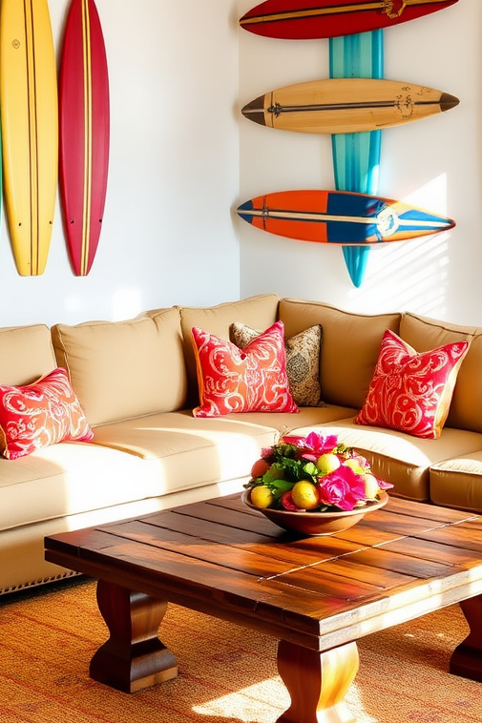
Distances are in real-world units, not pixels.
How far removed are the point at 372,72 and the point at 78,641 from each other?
279 cm

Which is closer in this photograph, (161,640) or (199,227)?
(161,640)

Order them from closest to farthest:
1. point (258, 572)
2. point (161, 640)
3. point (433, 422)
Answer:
point (258, 572) < point (161, 640) < point (433, 422)

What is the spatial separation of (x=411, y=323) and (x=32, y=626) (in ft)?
6.09

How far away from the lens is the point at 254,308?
5.25 m

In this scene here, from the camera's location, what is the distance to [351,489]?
3.18 meters

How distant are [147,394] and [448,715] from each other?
6.67 ft

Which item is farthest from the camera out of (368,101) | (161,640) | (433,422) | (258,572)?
(368,101)

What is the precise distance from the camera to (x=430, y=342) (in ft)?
15.2

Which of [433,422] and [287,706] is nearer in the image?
[287,706]

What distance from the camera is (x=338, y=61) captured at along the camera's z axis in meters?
5.35

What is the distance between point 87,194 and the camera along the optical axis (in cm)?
518

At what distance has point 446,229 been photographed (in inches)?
200

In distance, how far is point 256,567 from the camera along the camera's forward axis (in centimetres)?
306

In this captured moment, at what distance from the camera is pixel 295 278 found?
18.6ft

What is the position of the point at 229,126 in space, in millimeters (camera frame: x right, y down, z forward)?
(-57, -1127, 5798)

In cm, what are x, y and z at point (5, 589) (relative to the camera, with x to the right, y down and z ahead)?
(-74, 71, 396)

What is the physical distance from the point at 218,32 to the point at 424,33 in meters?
1.09

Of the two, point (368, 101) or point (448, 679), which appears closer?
point (448, 679)

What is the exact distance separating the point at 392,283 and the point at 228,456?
131 cm

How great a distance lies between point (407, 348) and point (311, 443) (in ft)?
4.74

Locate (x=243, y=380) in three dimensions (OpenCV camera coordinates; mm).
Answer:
(12, 70, 4815)

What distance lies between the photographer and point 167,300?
560cm
